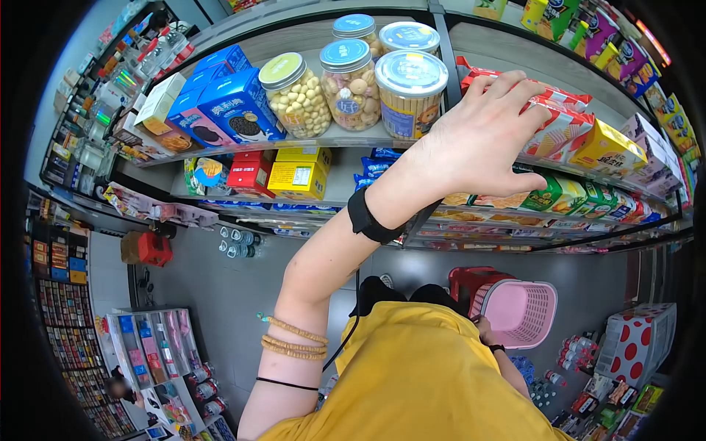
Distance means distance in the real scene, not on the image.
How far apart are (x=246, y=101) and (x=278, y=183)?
23.4 cm

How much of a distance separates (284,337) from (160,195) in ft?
2.840

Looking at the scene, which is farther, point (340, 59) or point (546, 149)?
point (546, 149)

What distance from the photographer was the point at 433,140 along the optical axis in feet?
0.611

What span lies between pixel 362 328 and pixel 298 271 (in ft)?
1.049

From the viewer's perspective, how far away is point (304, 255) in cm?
27.4

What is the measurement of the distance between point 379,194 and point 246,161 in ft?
1.324

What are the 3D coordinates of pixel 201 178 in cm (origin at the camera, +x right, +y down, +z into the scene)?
(-46.0, -10.5, 50.1)

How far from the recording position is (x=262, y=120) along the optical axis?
0.291 meters

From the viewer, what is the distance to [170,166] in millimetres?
614

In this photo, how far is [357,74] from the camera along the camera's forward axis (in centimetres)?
25.3

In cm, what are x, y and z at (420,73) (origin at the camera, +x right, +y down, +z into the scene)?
(6.3, -16.7, 22.1)

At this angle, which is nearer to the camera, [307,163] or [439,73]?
[439,73]

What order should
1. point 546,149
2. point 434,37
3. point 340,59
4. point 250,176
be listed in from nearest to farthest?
point 340,59 < point 434,37 < point 546,149 < point 250,176

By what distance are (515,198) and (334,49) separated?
0.436m

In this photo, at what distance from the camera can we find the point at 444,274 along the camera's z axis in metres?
1.617

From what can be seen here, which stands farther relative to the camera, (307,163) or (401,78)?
(307,163)

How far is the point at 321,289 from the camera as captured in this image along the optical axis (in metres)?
0.277

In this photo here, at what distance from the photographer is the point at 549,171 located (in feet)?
1.279

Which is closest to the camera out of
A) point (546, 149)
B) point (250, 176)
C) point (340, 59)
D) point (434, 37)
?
point (340, 59)

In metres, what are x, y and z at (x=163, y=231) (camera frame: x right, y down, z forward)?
(-1.989, 0.150, 1.536)

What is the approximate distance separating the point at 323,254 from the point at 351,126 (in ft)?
0.652

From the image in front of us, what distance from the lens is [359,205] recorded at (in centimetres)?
22.4
